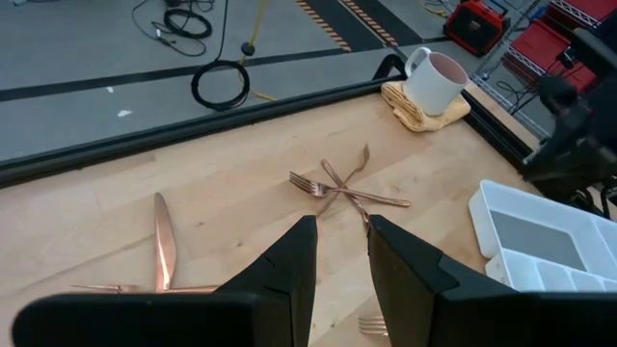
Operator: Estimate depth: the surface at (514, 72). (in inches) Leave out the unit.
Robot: 96.8
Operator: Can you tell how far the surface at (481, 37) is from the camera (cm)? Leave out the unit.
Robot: 321.7
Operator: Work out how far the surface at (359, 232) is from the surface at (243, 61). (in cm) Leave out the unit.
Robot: 185.9
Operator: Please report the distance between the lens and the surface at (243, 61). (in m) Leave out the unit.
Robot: 2.017
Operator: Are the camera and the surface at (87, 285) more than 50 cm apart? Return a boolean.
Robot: False
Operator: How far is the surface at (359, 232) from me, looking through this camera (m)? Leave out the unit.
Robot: 0.429
